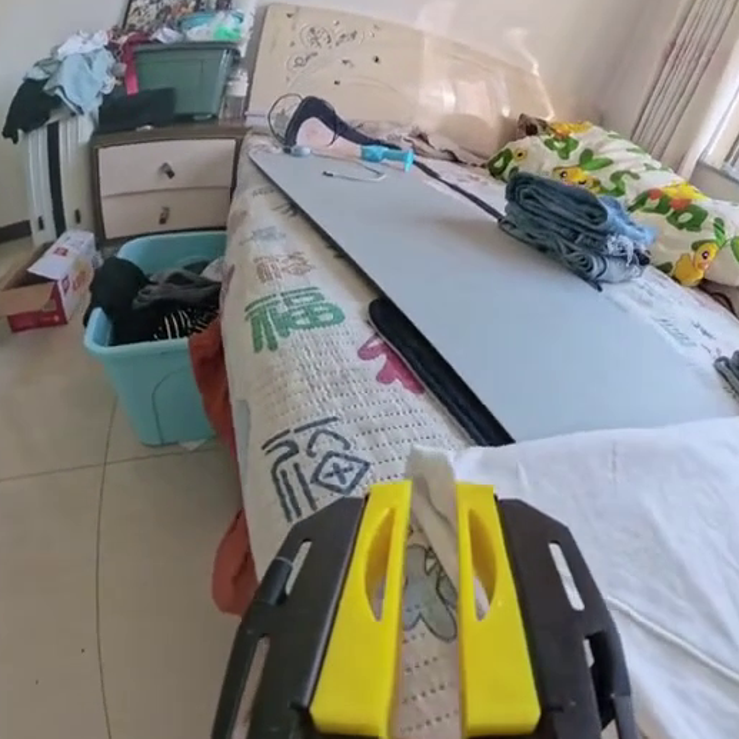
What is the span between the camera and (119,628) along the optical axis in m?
0.590

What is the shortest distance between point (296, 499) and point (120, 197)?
1.836m

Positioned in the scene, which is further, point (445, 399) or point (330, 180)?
point (330, 180)

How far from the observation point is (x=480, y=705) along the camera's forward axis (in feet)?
0.158

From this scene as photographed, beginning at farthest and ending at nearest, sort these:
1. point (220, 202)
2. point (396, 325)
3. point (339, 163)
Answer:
point (220, 202)
point (339, 163)
point (396, 325)

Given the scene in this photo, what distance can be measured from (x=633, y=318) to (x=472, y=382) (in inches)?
22.21

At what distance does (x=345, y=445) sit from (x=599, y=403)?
0.293m

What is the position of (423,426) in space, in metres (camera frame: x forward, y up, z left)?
(0.332, -0.047, -0.045)

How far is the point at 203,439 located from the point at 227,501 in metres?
0.188

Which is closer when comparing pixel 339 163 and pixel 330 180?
pixel 330 180

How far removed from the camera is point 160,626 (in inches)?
23.99

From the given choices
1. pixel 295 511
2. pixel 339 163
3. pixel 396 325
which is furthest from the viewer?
pixel 339 163

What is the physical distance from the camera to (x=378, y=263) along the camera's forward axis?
22.88 inches

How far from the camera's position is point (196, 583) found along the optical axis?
2.271 feet

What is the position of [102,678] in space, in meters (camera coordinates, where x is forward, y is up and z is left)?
(0.504, -0.511, 0.528)

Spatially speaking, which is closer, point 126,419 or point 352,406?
point 352,406

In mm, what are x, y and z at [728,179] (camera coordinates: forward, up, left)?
(1610, 1252, -1906)

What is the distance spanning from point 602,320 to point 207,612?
0.912 m

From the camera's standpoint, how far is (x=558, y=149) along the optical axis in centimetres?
165.9

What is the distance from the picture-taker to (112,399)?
1.047 meters

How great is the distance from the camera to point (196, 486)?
876 mm

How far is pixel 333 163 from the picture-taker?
1273 mm

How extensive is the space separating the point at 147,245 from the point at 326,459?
1163 mm
